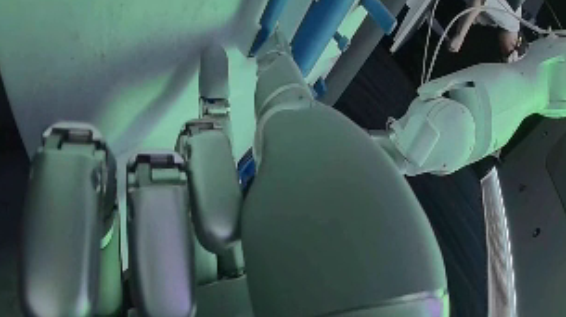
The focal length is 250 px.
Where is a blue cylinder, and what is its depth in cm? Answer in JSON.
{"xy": [325, 15], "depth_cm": 14.3}
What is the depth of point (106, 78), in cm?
8.9
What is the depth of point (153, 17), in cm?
8.9
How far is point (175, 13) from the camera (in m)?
0.096
